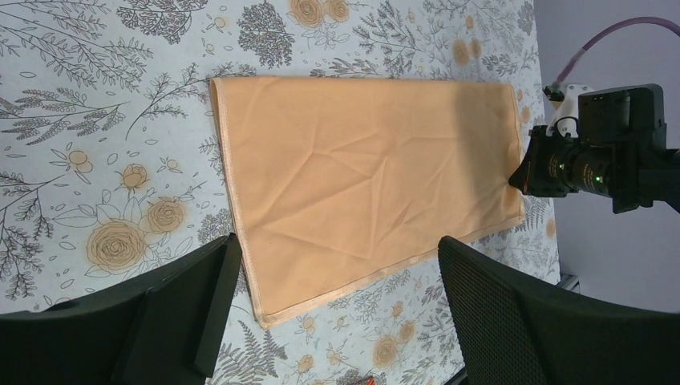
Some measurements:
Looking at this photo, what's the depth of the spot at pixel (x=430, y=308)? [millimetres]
486

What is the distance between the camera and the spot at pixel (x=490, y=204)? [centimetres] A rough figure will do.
56

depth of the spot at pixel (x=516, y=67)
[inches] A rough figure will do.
24

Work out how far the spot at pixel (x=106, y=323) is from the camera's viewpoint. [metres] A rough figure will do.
0.07

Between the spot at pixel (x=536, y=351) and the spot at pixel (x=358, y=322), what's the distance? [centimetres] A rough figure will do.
36

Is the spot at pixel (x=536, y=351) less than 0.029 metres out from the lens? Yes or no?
no

